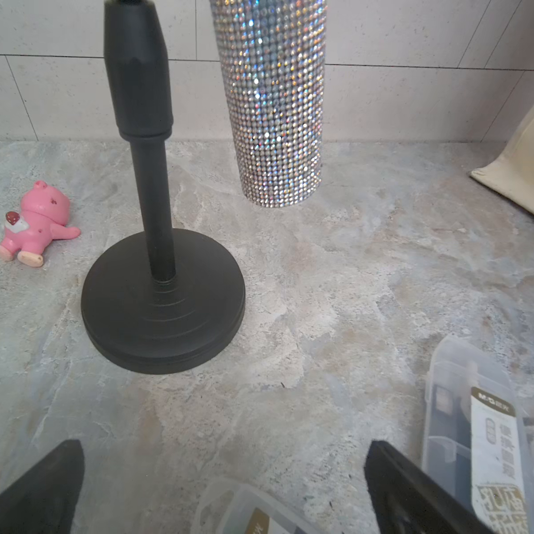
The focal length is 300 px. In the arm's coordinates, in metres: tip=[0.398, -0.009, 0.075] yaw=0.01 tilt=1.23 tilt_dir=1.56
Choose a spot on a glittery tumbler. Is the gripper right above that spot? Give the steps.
Glittery tumbler: pixel (269, 34)
Spot straight below the gripper: (220, 493)
Offset right in the image ≈ 0.011 m
Offset up in the image ≈ 0.093 m
Image right, in the arm's axes = (cos(yaw), sin(yaw)) = (cos(0.01), sin(0.01)) = (1.000, 0.010)
Image up, in the arm's axes = (-sin(yaw), cos(yaw)) = (-0.010, 1.000)
Move = offset right × image right + offset up × image up = 0.011 × (1.000, 0.010) + 0.093 × (-0.010, 1.000) = (0.010, 0.093) m
Goal = tip + move = (0.398, -0.009) + (0.010, 0.093) = (0.408, 0.084) m
Length of the move = √(0.010² + 0.093²) = 0.094 m
Lined up (within 0.02 m)? 0.094 ≥ 0.02, so no
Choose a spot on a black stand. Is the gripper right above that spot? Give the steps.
Black stand: pixel (162, 308)
Spot straight below the gripper: (220, 493)
Offset right in the image ≈ -0.039 m
Offset up in the image ≈ 0.091 m
Image right, in the arm's axes = (cos(yaw), sin(yaw)) = (cos(0.01), sin(0.01)) = (1.000, 0.010)
Image up, in the arm's axes = (-sin(yaw), cos(yaw)) = (-0.010, 1.000)
Move = offset right × image right + offset up × image up = -0.039 × (1.000, 0.010) + 0.091 × (-0.010, 1.000) = (-0.040, 0.091) m
Goal = tip + move = (0.398, -0.009) + (-0.040, 0.091) = (0.358, 0.082) m
Length of the move = √((-0.040)² + 0.091²) = 0.099 m
Lined up (within 0.02 m)? 0.099 ≥ 0.02, so no
